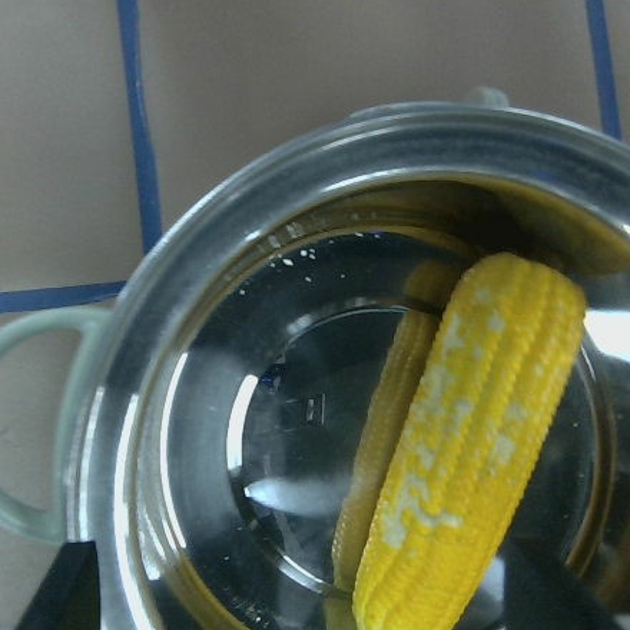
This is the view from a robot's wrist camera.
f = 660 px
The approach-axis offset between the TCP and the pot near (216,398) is 12.7 centimetres.
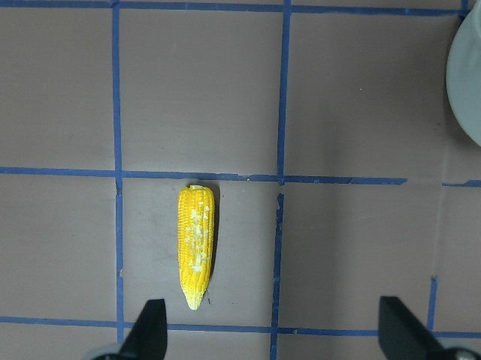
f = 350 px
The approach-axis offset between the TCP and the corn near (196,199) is 31.5 centimetres.
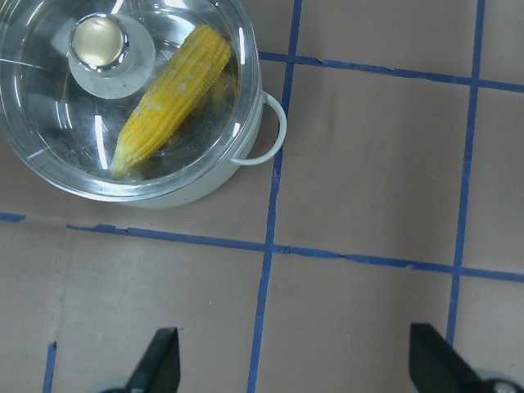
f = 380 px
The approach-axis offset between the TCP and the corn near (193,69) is 23.5 centimetres.
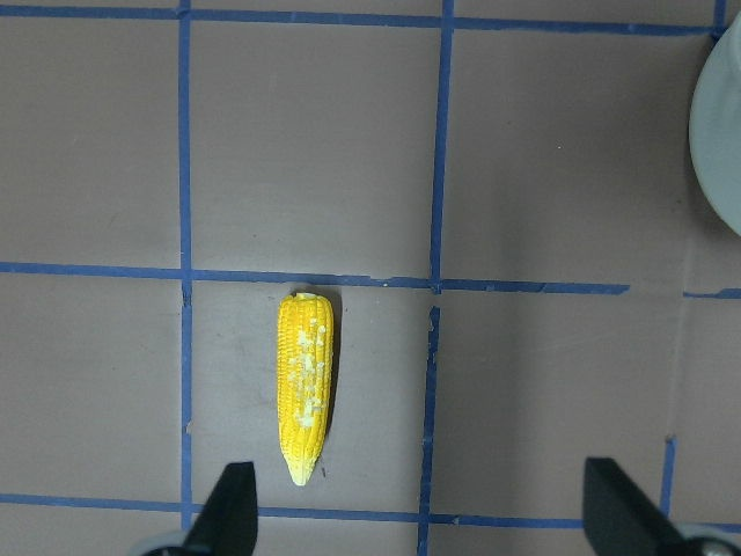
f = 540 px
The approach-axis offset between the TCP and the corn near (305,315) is 31.5 centimetres.
